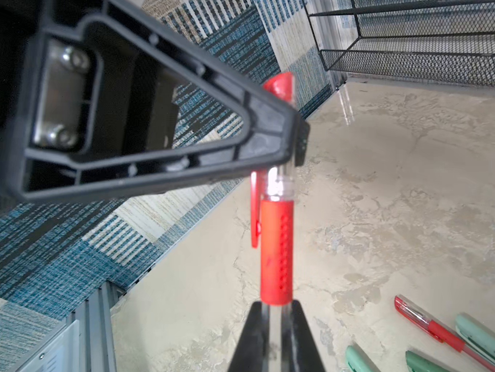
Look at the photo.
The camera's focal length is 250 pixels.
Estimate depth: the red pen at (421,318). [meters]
It's 0.252 m away.
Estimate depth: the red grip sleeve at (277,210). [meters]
It's 0.081 m away.
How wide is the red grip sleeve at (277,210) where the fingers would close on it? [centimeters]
I'd say 1.0 cm.
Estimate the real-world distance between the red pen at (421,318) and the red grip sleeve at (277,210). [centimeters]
Close to 25.8 cm.
